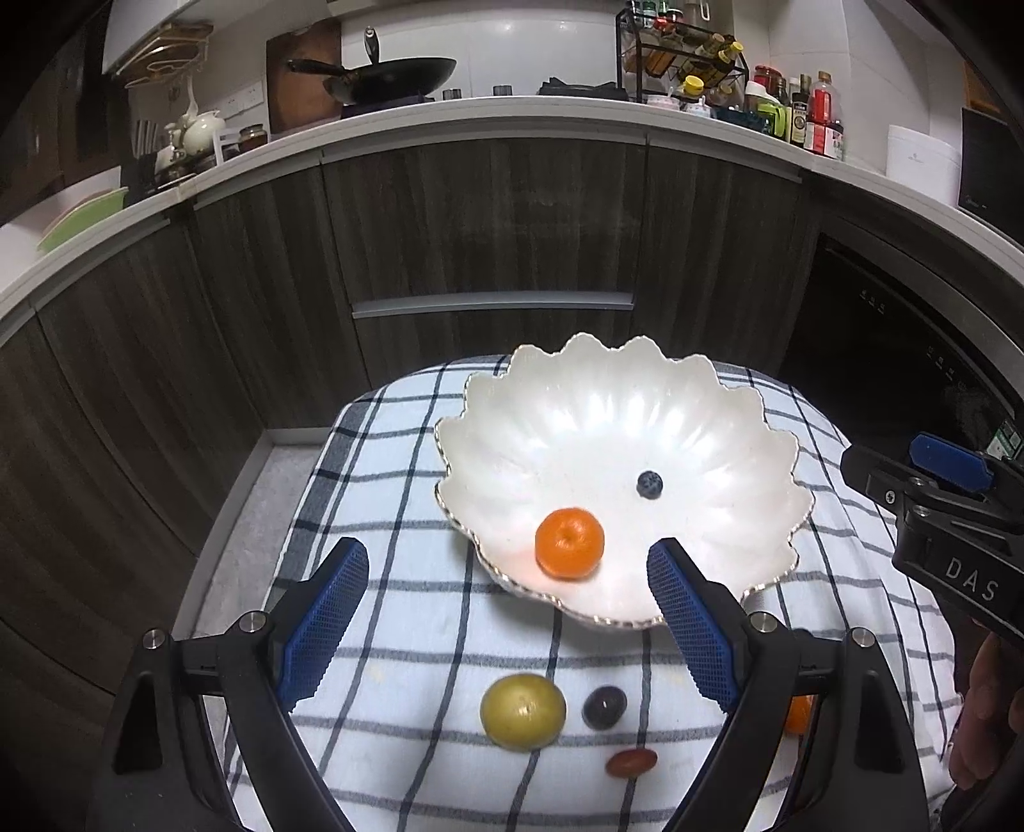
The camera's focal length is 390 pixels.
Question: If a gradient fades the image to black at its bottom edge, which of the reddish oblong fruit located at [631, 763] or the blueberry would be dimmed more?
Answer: the reddish oblong fruit

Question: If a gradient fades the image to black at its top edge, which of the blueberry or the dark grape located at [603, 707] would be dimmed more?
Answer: the blueberry

